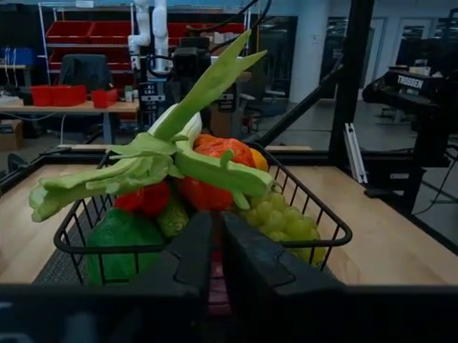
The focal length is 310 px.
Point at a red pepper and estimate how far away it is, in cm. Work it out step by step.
Position in the image: (144, 201)
Edges: (125, 209), (169, 195)
Span in pixels = sqrt((169 - 125)^2 + (209 - 195)^2) = 46 px
True span ≈ 4.0 cm
Depth = focal length * true span / span in pixels = 310 * 4.0 / 46 = 27.0 cm
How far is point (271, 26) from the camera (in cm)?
486.1
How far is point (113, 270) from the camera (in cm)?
22.9
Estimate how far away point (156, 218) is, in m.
0.270
